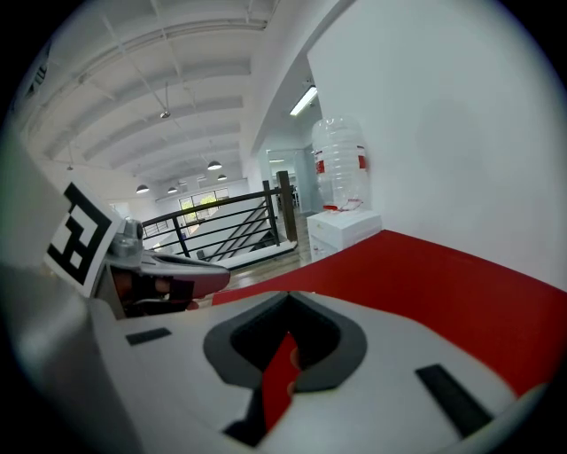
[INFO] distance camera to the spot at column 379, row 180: 2 feet
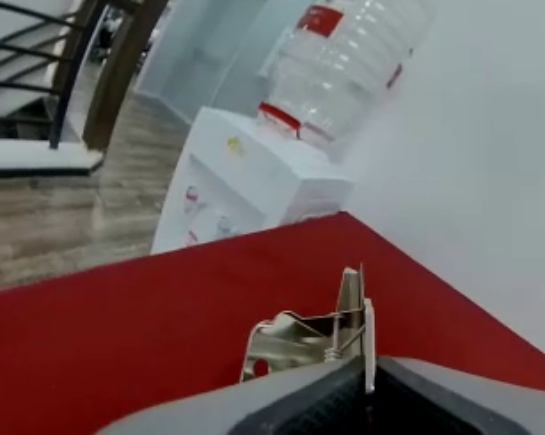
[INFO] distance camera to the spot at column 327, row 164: 2 feet
